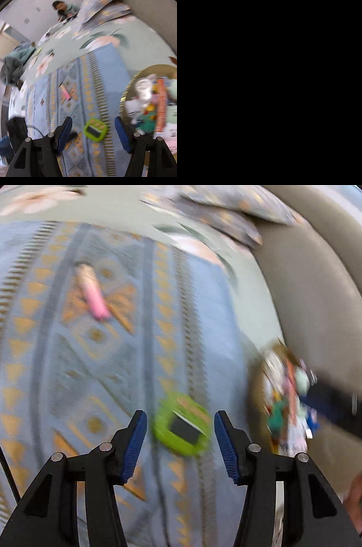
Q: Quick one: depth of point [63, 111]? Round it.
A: The camera is 0.29 m from point [63, 111].
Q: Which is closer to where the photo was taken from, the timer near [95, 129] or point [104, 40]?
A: Should be the timer near [95, 129].
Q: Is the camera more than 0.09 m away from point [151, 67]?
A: Yes.
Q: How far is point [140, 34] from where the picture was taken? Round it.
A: Depth: 0.28 m.
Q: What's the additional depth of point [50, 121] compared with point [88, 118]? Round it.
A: 0.05 m more distance.
